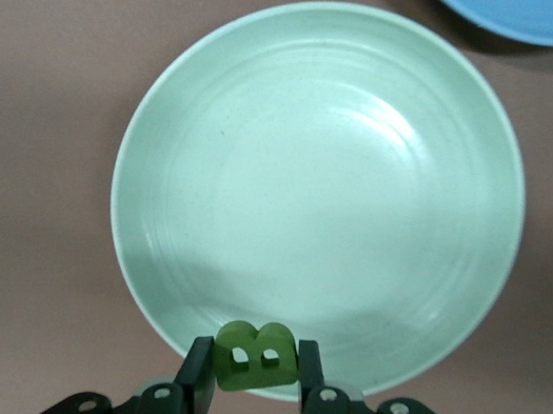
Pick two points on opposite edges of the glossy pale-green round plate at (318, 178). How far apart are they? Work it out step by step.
Real size ≈ 19.4 cm
Edge pixels: (122, 147), (519, 233)
Apparent size = sqrt((519 - 122)^2 + (233 - 147)^2) = 406 px
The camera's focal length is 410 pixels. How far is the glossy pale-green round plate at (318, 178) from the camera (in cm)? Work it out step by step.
Depth = focal length * real size / apparent size = 410 * 19.4 / 406 = 19.6 cm
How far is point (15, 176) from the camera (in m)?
0.217
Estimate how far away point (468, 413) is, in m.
0.255
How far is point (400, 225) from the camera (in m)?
0.219
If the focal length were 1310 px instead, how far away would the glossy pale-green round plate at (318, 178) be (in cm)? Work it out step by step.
Depth = focal length * real size / apparent size = 1310 * 19.4 / 406 = 62.6 cm
